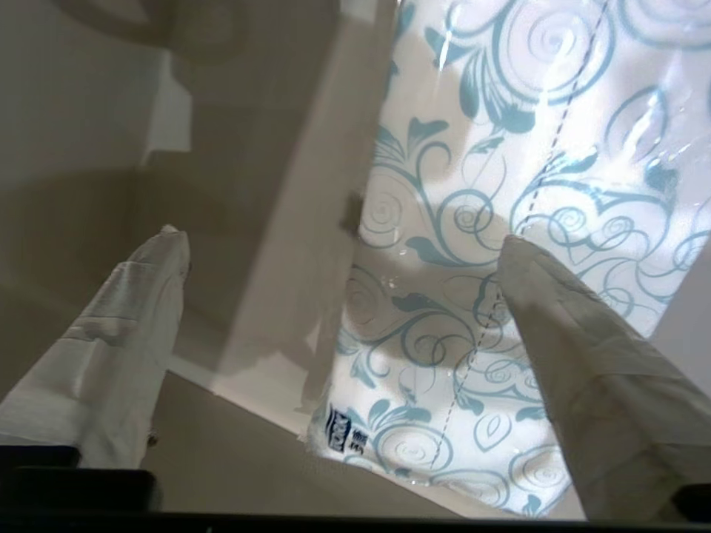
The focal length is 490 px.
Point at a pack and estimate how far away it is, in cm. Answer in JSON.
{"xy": [538, 147], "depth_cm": 13.6}
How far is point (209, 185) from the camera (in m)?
0.238
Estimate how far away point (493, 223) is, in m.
0.146
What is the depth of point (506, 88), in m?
0.132
